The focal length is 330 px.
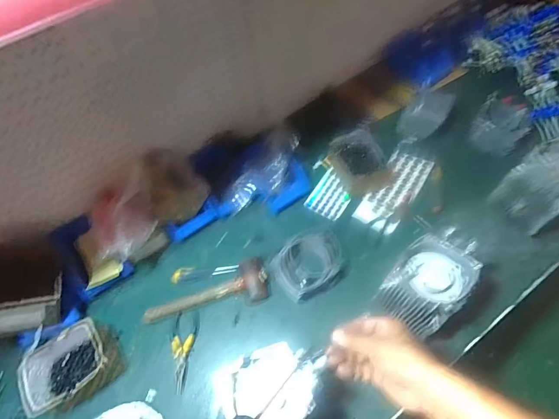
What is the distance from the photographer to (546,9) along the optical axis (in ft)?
3.528

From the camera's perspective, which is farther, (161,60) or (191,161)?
(191,161)

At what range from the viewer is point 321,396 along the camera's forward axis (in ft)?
2.104

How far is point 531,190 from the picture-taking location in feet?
2.245

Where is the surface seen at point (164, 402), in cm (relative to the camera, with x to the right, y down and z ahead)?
(-23.4, 39.1, 67.6)

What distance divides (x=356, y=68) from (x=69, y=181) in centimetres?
83.9

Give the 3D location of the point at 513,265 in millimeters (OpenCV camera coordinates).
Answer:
(521, 124, 743)

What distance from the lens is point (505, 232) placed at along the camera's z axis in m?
0.751

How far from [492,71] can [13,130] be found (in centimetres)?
125.2

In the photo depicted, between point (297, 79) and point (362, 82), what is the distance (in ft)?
0.668

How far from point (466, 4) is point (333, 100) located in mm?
494

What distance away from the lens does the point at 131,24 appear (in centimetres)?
60.4

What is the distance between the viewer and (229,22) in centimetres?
73.6

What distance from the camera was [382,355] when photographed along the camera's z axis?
0.396 meters

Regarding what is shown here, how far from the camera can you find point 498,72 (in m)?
1.029

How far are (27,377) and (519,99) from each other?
1.402 m

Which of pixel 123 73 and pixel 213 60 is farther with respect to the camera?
pixel 213 60

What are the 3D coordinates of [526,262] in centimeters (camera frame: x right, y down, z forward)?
(55.6, 11.9, 75.2)

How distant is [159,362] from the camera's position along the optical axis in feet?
2.361

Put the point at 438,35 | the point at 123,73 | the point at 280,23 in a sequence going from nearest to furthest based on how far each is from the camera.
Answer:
the point at 123,73
the point at 280,23
the point at 438,35

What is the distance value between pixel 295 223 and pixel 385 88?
541 millimetres

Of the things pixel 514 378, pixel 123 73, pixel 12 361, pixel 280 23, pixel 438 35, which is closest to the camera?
pixel 123 73

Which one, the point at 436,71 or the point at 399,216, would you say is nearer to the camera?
the point at 399,216
